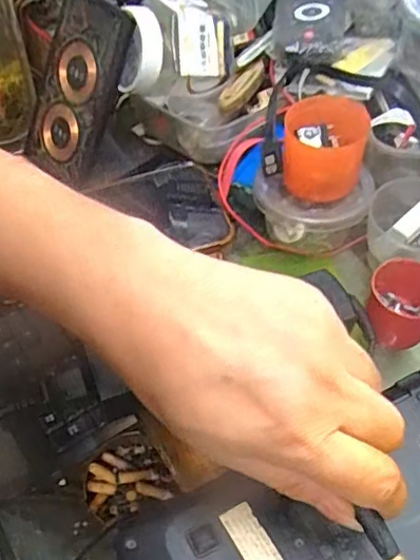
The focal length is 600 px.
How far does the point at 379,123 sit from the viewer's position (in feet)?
1.474

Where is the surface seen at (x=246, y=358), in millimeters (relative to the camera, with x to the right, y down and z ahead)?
(14, 32, 237)

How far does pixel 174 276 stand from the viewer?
0.257 meters

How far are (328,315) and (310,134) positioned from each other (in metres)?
0.187

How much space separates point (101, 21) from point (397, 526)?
0.350 meters

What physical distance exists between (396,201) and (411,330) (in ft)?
0.323

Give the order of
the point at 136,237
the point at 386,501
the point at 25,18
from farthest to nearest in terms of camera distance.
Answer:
the point at 25,18, the point at 136,237, the point at 386,501

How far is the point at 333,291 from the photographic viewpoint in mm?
368

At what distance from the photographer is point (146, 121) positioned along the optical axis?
1.622ft

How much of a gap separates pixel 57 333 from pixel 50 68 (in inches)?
8.03

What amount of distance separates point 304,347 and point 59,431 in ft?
0.928

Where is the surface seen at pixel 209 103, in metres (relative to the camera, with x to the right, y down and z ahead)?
(-0.001, -0.126, 0.454)

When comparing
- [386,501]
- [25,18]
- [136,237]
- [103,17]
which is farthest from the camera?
[25,18]

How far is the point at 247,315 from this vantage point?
24.8cm

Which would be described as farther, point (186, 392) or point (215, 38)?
point (215, 38)

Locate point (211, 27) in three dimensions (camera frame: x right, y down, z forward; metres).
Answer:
(0.000, -0.171, 0.437)

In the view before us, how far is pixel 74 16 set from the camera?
41.4 centimetres

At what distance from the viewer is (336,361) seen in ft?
0.810

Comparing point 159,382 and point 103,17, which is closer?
point 159,382

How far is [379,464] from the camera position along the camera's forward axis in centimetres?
23.4

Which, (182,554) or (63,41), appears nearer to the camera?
(182,554)

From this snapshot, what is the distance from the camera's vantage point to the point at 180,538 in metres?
0.275
